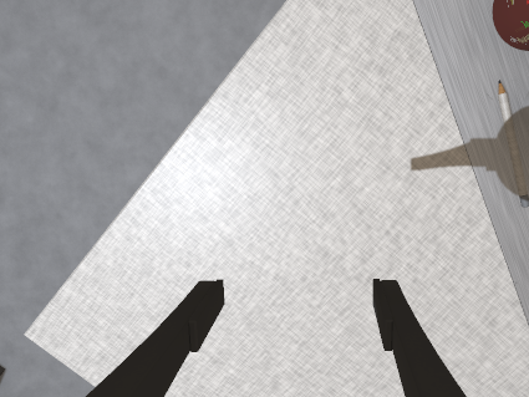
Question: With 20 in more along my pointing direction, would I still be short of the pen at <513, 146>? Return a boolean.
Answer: false

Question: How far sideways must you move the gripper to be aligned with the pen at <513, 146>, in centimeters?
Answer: 17.2 cm to the right

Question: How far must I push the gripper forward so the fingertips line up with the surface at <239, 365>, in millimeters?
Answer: 252 mm

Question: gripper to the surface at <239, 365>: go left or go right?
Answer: left

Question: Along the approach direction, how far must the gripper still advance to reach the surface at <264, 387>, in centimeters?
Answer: 25.1 cm

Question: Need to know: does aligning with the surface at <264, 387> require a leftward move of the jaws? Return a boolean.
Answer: true

